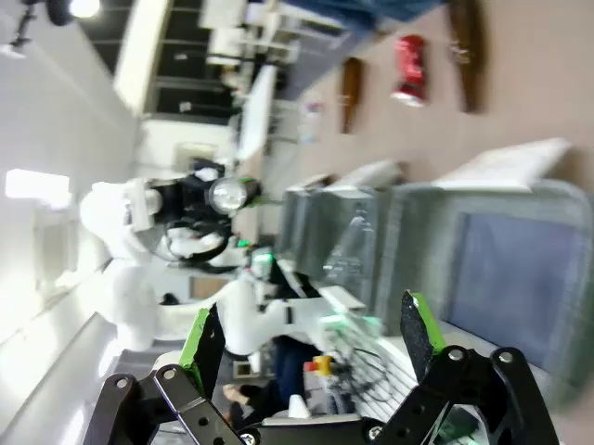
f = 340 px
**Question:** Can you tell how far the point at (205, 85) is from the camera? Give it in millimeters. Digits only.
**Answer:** 4675

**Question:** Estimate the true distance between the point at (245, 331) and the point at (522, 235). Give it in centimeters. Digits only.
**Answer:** 81.9

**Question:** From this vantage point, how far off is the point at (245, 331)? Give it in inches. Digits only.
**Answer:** 38.2

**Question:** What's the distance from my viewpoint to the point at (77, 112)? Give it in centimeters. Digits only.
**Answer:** 251.2

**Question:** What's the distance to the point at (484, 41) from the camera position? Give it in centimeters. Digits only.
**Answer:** 39.1

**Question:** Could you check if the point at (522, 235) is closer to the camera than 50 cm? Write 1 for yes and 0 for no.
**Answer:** 1

